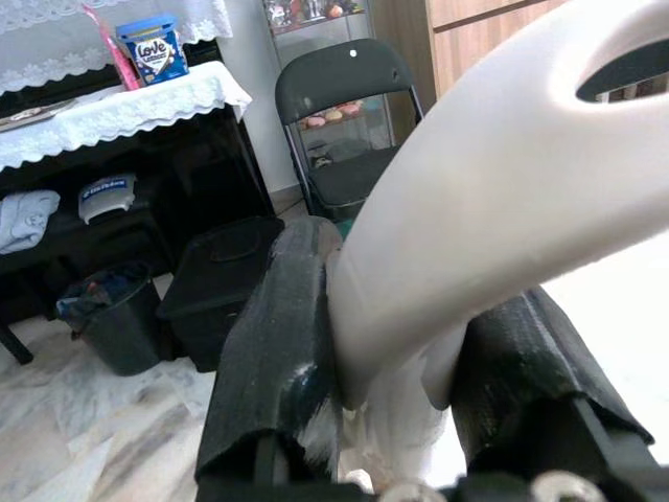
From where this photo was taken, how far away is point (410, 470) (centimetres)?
8.9
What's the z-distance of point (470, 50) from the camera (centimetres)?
142.2
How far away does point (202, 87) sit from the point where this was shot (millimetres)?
1218
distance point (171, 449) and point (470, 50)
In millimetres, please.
1507
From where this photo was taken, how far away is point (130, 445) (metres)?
1.038
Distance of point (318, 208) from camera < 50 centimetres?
nope
